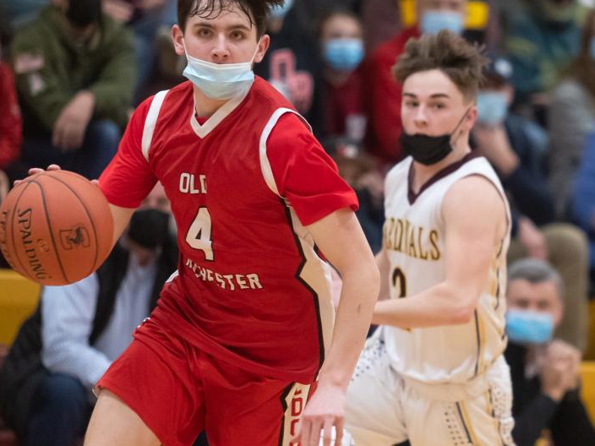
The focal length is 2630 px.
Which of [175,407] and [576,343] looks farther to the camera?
[576,343]

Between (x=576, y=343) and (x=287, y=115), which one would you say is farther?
(x=576, y=343)

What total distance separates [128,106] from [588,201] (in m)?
2.99

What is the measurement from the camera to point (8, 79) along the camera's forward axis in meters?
13.4

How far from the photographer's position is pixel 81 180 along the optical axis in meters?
7.96

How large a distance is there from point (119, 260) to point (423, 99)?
2541 mm

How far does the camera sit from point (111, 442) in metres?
7.58

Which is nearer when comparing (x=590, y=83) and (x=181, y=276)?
(x=181, y=276)

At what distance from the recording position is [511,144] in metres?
15.2

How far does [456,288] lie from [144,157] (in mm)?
1424

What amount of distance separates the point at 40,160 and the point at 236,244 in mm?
5911

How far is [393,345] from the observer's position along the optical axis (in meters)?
9.87

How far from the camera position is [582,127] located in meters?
16.1

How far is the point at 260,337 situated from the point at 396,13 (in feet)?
26.1

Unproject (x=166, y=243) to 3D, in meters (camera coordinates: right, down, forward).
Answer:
(-0.58, 0.09, 11.76)

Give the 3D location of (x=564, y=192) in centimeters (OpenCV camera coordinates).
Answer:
(162, -19, 1592)

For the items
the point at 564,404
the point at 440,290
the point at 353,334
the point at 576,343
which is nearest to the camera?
the point at 353,334

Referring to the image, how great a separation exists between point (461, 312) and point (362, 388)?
1.00 m

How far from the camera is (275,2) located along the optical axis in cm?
773

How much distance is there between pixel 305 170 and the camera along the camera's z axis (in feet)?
24.0

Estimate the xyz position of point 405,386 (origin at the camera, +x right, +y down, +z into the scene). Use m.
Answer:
(0.40, 0.60, 9.72)

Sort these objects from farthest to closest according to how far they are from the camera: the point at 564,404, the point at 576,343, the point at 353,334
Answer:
the point at 576,343 → the point at 564,404 → the point at 353,334

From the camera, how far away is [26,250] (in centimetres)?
771
